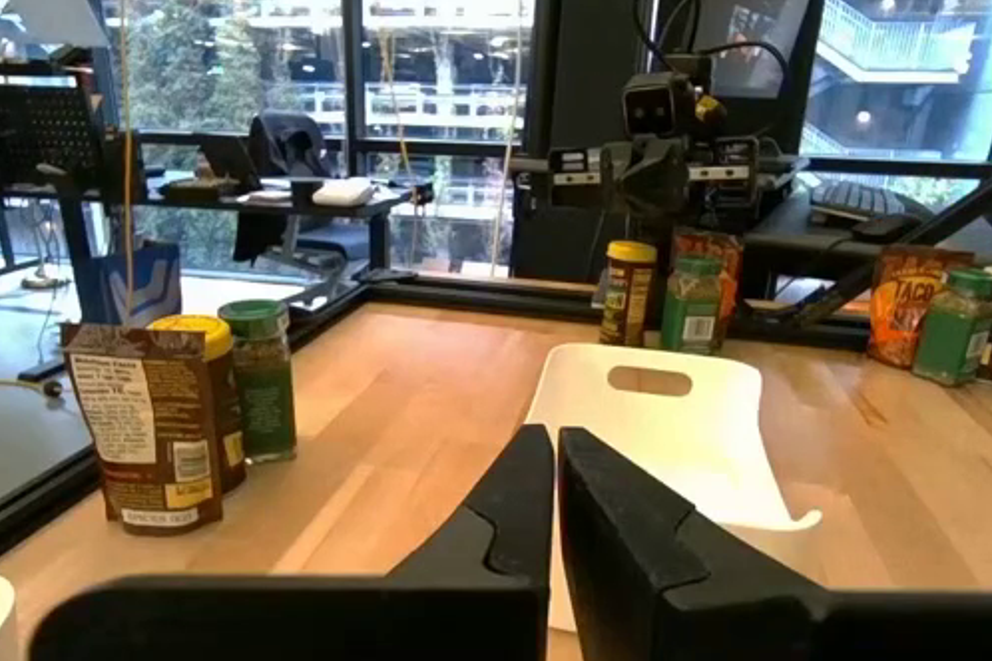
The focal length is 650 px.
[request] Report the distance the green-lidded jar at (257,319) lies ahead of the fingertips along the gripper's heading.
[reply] 29.5cm
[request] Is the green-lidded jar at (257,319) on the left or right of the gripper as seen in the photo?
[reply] left
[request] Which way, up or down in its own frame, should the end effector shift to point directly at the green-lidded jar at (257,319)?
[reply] down
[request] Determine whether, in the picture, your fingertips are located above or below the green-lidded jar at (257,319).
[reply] below
